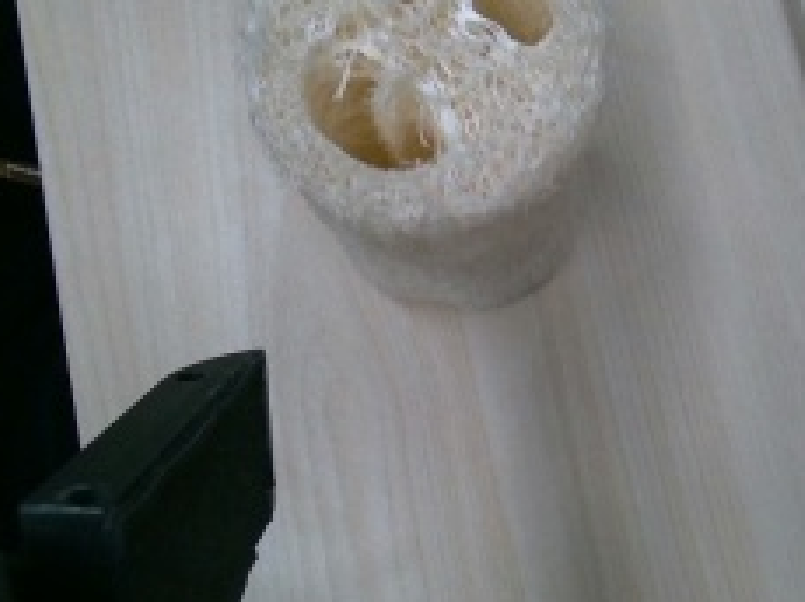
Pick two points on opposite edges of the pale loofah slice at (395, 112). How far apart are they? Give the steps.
Physical size ≈ 5.5 cm
Edge pixels: (253, 112), (593, 112)
Apparent size = 593 − 253 = 340 px
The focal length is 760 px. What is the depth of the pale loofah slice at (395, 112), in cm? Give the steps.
Distance = focal length × physical size / apparent size = 760 × 5.5 / 340 = 12.3 cm
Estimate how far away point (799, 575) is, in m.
0.184
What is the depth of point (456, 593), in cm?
18.9
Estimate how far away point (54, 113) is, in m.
0.211
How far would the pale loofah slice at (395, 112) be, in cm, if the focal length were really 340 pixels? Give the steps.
Distance = focal length × physical size / apparent size = 340 × 5.5 / 340 = 5.5 cm
